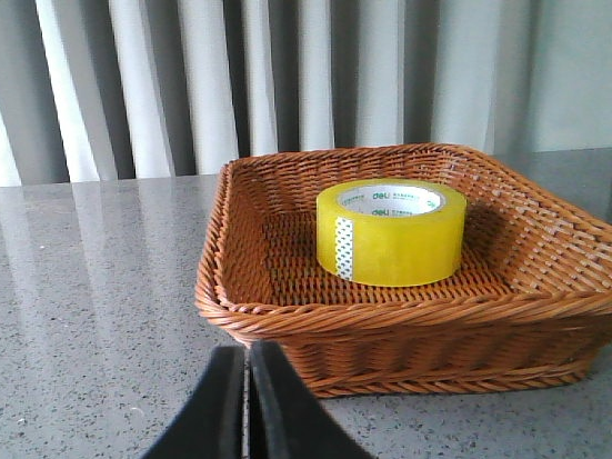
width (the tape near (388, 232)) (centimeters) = 10.8
